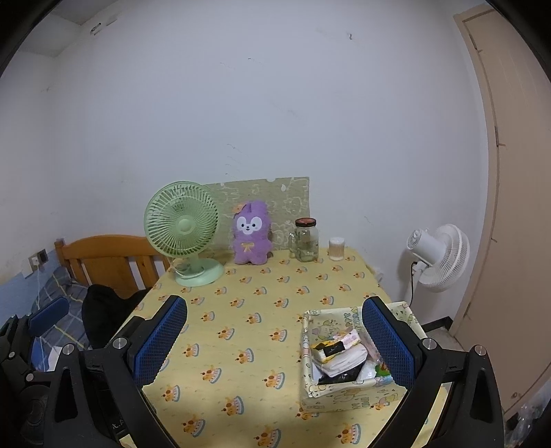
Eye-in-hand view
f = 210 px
- Which of pixel (336, 240) or pixel (306, 415) is the shorter distance from the camera? Tell me briefly.
- It looks like pixel (306, 415) is nearer.
- Between pixel (329, 353) and pixel (355, 209), how far is it? Tell me briefly.
- About 24.9 in.
- Is pixel (151, 261) at a shallower depth than pixel (329, 353)? Return a boolean.
- false
- What is the depth value of pixel (316, 186)? Tell me briefly.
- It's roughly 30.3 in from the lens.
- Distance from pixel (306, 415) to pixel (336, 240)? Tell me briefly.
- 22.5 in
- is pixel (355, 209) closer than 20 in to the camera
Return a boolean.
- false
- What distance is there between pixel (151, 261) and pixel (152, 284)? Tell me briefly.
- roughly 4.9 in
